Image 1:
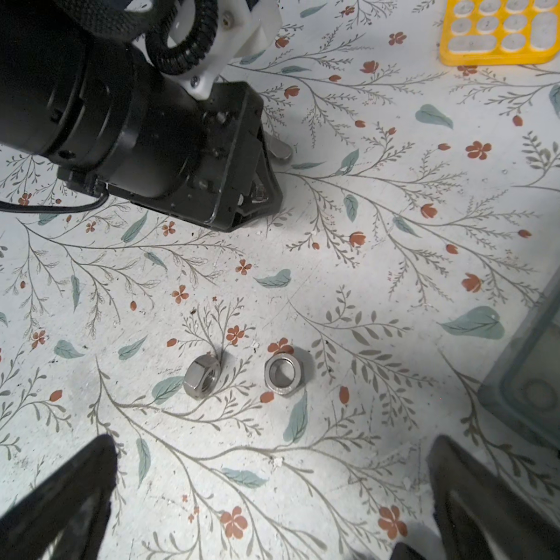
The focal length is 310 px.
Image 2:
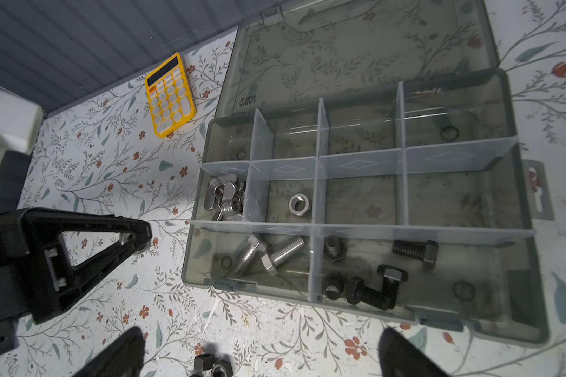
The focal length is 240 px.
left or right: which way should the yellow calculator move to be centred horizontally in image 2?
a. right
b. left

a

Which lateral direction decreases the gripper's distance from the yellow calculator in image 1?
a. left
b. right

b

